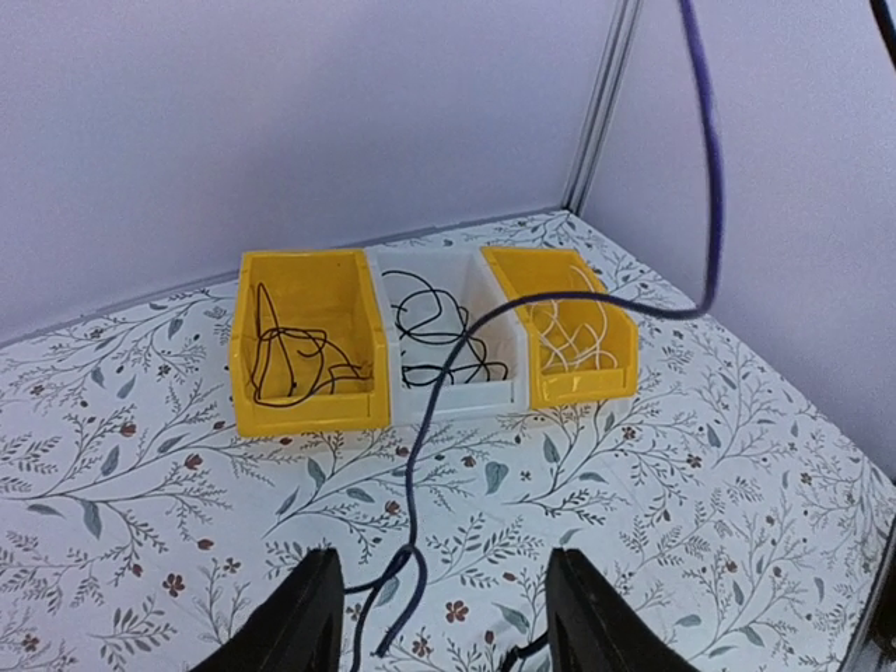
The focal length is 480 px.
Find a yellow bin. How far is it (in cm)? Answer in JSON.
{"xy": [318, 290], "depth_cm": 46.5}
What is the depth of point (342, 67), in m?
0.472
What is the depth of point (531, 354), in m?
0.399
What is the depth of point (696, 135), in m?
0.612
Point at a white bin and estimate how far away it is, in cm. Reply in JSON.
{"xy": [458, 272], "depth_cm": 48.2}
